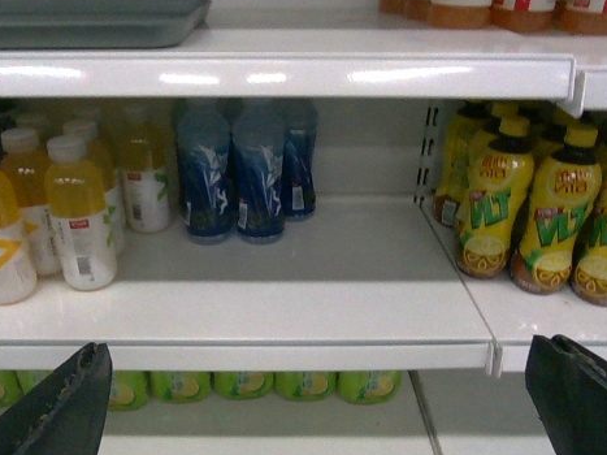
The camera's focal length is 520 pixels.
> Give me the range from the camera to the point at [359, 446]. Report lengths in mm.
763 millimetres.
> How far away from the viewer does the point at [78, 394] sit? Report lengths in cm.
It's about 8.1 centimetres away.
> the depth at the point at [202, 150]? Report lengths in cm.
The camera is 67.6 centimetres from the point at [202, 150].
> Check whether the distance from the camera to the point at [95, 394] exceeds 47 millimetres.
Yes
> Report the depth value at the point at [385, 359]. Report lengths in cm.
I'd estimate 57.7 centimetres.
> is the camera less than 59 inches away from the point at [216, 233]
Yes
